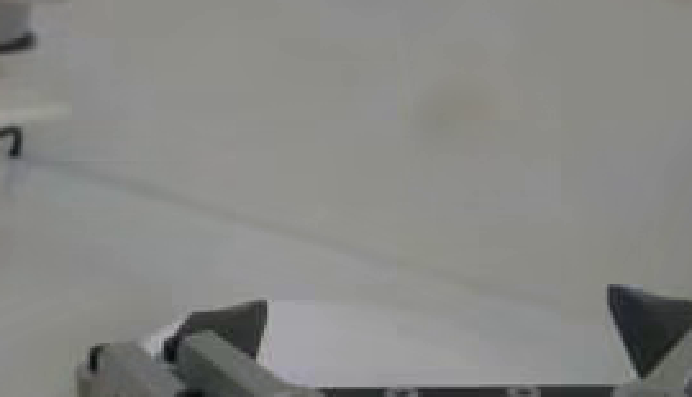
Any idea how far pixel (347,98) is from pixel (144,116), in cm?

17.6

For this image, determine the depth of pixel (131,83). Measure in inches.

28.9

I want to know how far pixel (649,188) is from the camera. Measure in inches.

29.1

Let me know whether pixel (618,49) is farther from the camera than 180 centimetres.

no

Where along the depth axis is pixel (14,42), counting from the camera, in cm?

41.0

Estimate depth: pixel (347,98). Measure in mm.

730

